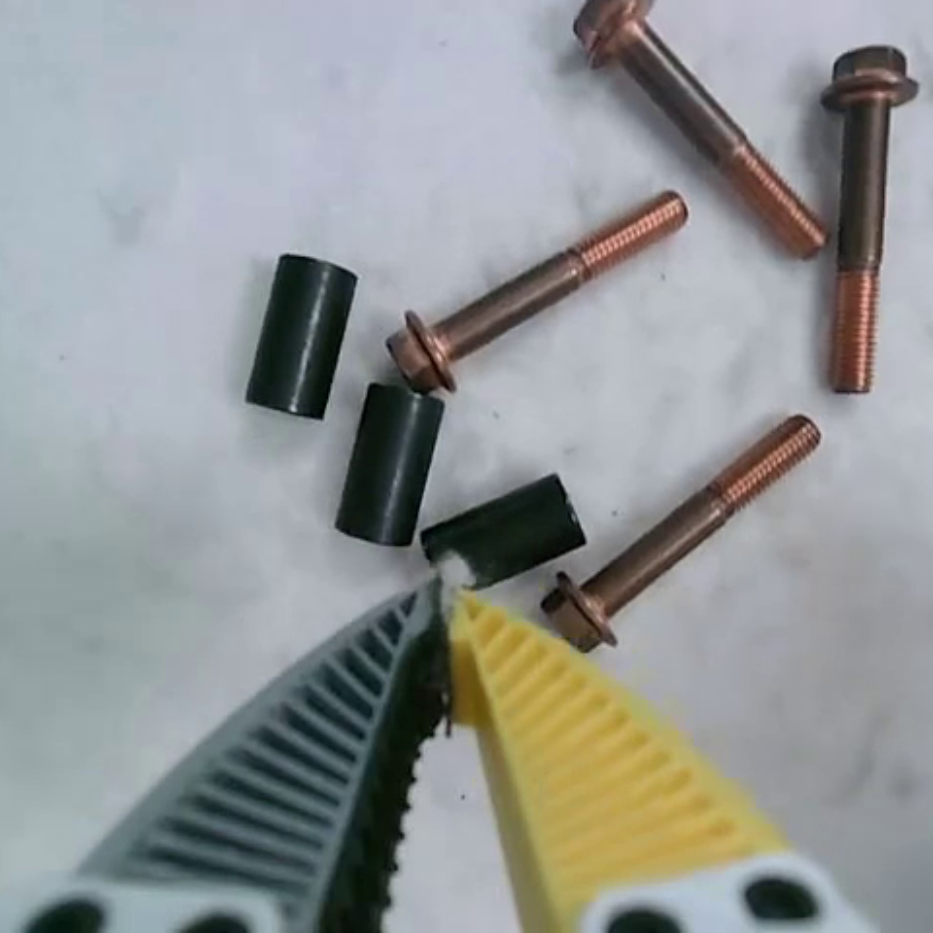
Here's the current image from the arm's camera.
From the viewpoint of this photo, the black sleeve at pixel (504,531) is 17.5 cm away.
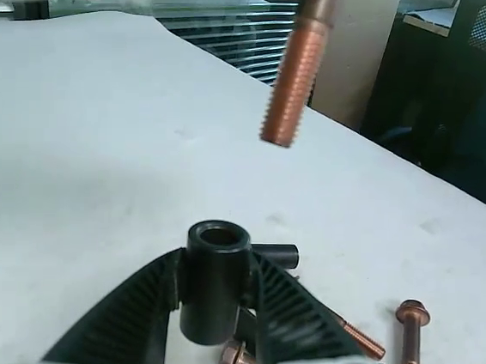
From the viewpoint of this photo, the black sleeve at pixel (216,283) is 11.2 cm away.
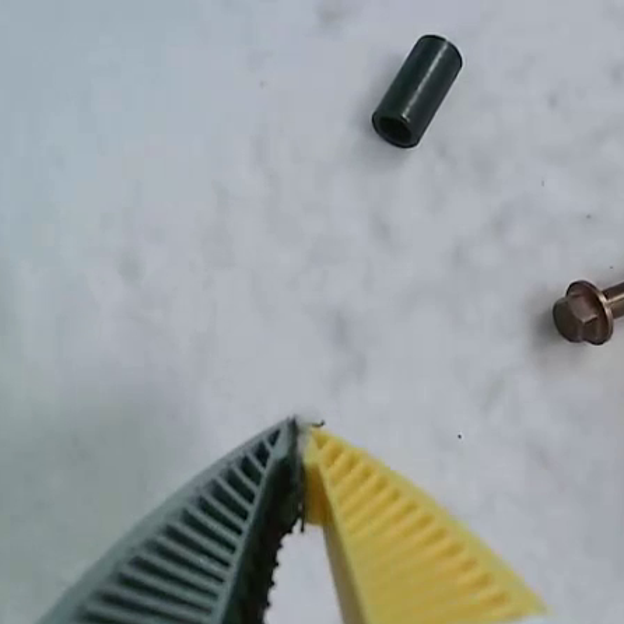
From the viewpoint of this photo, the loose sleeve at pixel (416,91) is 19.0 cm away.
